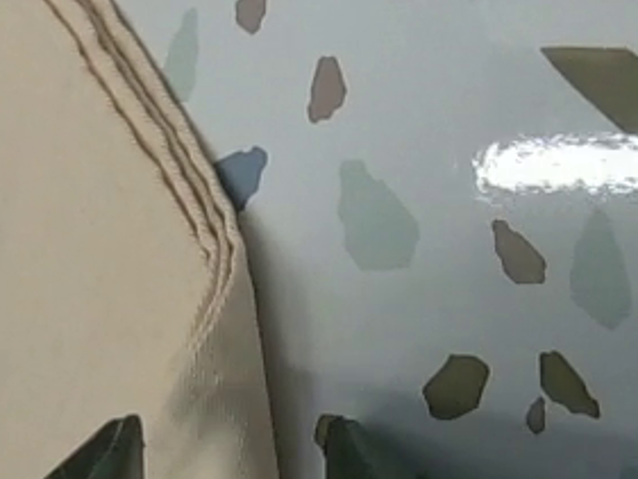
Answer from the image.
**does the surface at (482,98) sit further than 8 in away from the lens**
No

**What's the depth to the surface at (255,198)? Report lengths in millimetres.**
Roughly 164 mm.

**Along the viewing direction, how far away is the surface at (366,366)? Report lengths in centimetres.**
The depth is 14.5 cm.

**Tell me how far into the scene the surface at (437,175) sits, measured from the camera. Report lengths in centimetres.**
13.0 cm from the camera.

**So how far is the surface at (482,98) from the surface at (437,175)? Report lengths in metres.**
It's about 0.013 m.

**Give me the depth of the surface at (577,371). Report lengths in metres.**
Maybe 0.114 m.

